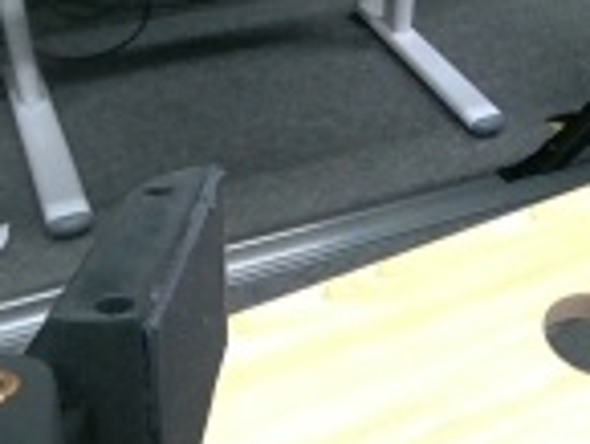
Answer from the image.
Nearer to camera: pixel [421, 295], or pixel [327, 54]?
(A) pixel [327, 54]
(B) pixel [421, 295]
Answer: B
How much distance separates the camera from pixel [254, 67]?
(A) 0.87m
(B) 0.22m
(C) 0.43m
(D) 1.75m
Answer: D
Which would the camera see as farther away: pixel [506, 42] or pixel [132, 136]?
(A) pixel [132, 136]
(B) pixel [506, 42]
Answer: B
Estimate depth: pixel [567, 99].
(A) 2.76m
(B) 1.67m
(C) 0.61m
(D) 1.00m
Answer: B
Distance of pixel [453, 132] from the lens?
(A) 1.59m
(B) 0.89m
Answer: A
